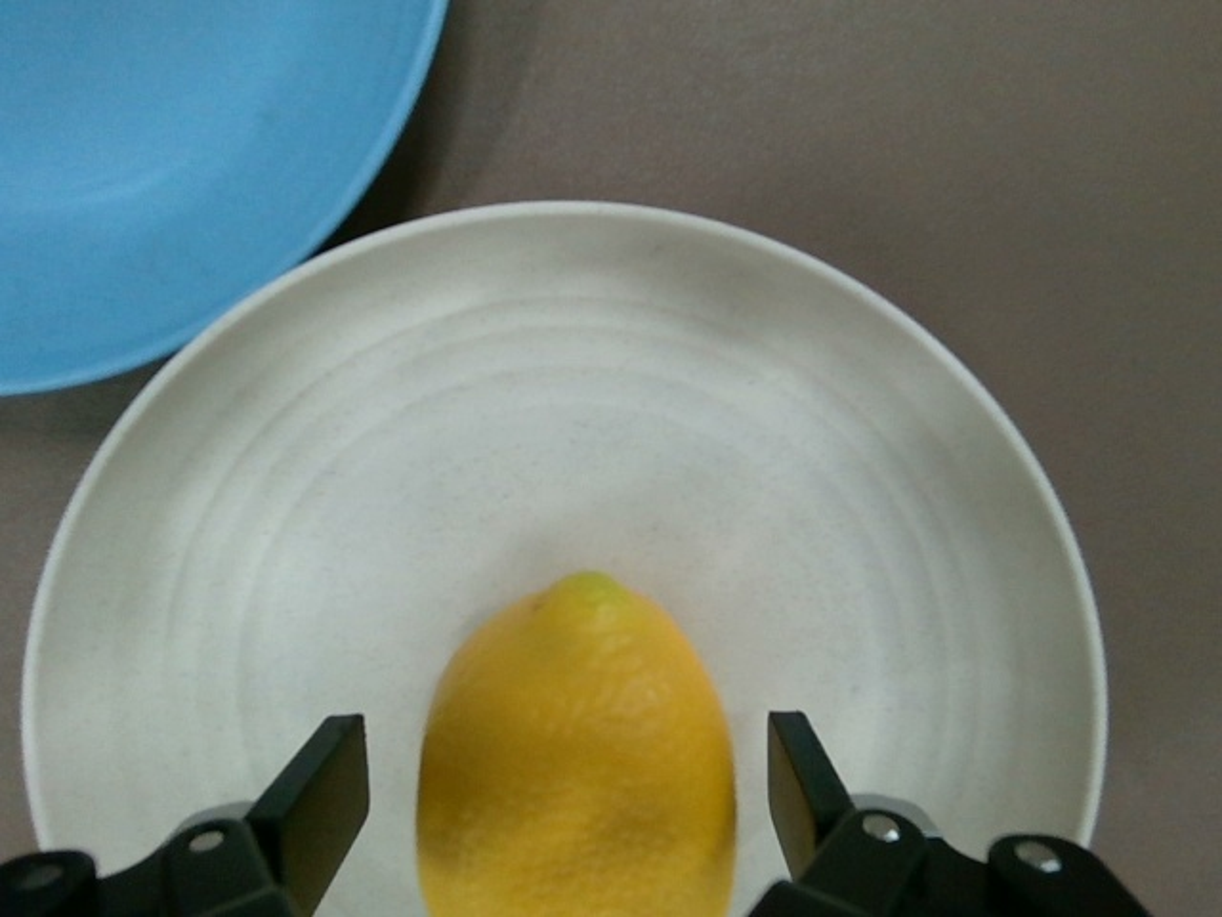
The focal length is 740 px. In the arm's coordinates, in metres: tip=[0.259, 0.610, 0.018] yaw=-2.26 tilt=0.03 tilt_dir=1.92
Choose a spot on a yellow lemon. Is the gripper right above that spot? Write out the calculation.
Yellow lemon: at (579, 757)
Going straight down, the gripper lands at: (567, 730)
Gap right in the image ≈ 0.005 m
Gap up in the image ≈ 0.014 m, after correcting for the viewing angle (in raw pixels, the point is below the landing spot)
Image right, in the arm's axes = (cos(yaw), sin(yaw)) = (cos(-2.26), sin(-2.26)) = (-0.636, -0.772)
Image up, in the arm's axes = (-sin(yaw), cos(yaw)) = (0.772, -0.636)
Move = gap right × image right + gap up × image up = 0.005 × (-0.636, -0.772) + 0.014 × (0.772, -0.636) = (0.008, -0.013) m
Goal = tip + move = (0.259, 0.610) + (0.008, -0.013) = (0.267, 0.597) m
Distance to move = √(0.008² + (-0.013)²) = 0.015 m
Lined up (within 0.02 m)? 0.015 < 0.02, so yes
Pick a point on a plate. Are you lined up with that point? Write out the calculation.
Plate: at (764, 419)
Going straight down, the gripper lands at: (567, 730)
Gap right in the image ≈ 0.045 m
Gap up in the image ≈ 0.068 m
Image right, in the arm's axes = (cos(yaw), sin(yaw)) = (cos(-2.26), sin(-2.26)) = (-0.636, -0.772)
Image up, in the arm's axes = (-sin(yaw), cos(yaw)) = (0.772, -0.636)
Move = gap right × image right + gap up × image up = 0.045 × (-0.636, -0.772) + 0.068 × (0.772, -0.636) = (0.024, -0.078) m
Goal = tip + move = (0.259, 0.610) + (0.024, -0.078) = (0.283, 0.532) m
Distance to move = √(0.024² + (-0.078)²) = 0.082 m
Lined up (within 0.02 m)? 0.082 ≥ 0.02, so no
